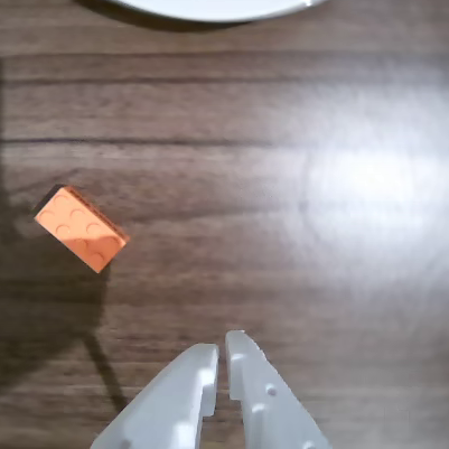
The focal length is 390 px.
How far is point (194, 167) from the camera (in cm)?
17.1
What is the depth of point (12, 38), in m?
0.173
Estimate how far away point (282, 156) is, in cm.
17.0
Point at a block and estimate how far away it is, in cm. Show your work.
Position in the image: (84, 230)
Edge pixels: (64, 244), (96, 208)
Size in pixels = √((96 − 64)² + (244 − 208)²) = 48 px
Physical size ≈ 2.0 cm
Distance from the camera = focal length × physical size / size in pixels = 390 × 2.0 / 48 = 16.2 cm
